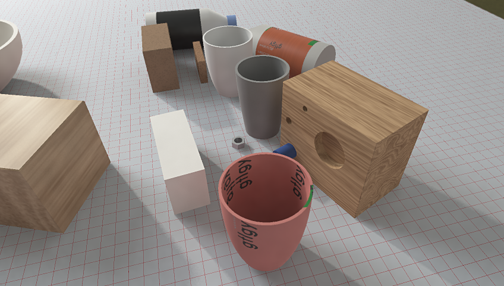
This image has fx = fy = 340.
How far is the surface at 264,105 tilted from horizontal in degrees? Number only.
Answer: 85
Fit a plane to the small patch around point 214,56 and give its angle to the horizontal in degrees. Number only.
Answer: 89
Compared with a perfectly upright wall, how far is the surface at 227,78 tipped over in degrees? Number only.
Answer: 8
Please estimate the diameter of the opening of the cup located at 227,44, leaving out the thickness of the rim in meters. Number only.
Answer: 0.05
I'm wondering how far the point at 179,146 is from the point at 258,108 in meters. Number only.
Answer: 0.09
